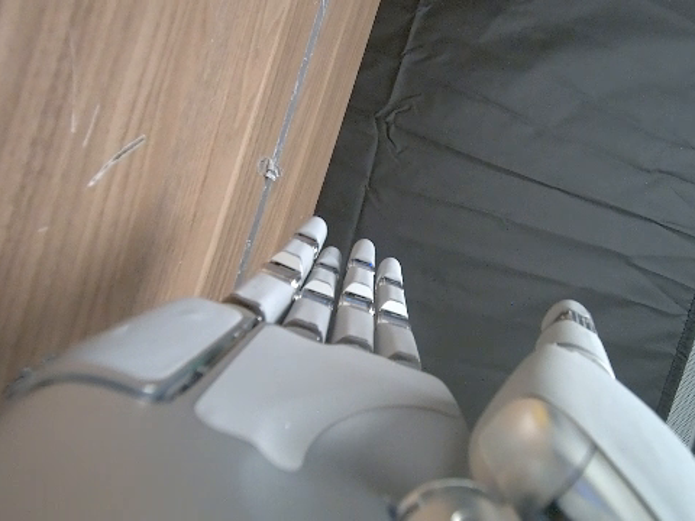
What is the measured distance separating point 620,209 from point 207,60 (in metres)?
0.758

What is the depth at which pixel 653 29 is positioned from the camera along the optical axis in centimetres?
58.0

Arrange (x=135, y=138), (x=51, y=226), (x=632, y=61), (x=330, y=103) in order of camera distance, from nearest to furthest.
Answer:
1. (x=51, y=226)
2. (x=135, y=138)
3. (x=330, y=103)
4. (x=632, y=61)

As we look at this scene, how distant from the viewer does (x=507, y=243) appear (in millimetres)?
616

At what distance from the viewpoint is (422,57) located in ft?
2.032

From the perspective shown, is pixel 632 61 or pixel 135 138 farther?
pixel 632 61

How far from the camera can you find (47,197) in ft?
0.504

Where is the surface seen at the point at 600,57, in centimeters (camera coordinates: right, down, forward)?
(51.1, -38.1, 59.3)

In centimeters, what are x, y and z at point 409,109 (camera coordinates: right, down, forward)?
(12.3, -27.1, 62.3)

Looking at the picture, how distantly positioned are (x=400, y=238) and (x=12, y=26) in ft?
1.799

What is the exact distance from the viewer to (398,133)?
625mm

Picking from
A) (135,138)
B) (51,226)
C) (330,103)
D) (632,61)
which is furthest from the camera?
(632,61)

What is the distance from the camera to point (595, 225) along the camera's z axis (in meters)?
0.603

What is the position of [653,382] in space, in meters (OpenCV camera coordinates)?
(0.671, 0.248, 0.605)

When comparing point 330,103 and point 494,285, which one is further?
point 494,285

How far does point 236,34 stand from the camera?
0.240 metres

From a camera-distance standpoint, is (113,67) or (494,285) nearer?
(113,67)

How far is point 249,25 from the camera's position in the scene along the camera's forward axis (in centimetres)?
25.0

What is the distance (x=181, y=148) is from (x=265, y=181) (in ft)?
0.478

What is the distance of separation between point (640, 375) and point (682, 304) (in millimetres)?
170

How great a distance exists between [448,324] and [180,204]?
526 millimetres

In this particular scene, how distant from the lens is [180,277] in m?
0.267

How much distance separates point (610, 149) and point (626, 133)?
0.045 m
